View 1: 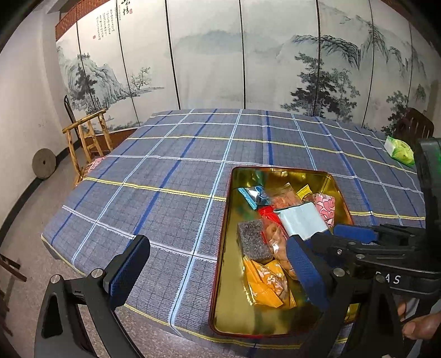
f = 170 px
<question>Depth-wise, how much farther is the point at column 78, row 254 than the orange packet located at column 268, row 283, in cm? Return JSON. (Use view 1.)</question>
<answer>{"result_cm": 5.8}</answer>
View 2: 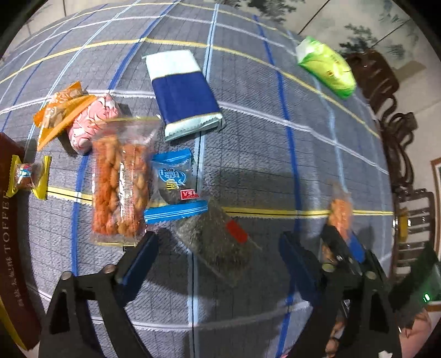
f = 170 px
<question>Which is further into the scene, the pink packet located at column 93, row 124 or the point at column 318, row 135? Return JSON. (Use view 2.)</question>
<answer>{"result": "point at column 318, row 135"}</answer>
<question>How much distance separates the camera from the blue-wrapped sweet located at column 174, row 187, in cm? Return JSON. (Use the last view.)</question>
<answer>{"result_cm": 11.0}</answer>
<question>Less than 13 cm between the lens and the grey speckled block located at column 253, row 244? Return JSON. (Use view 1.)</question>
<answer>{"result": false}</answer>
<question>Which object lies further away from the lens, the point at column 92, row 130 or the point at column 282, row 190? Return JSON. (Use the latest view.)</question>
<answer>{"result": "point at column 282, row 190"}</answer>
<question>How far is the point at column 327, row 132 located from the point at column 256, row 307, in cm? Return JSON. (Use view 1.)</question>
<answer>{"result_cm": 56.8}</answer>
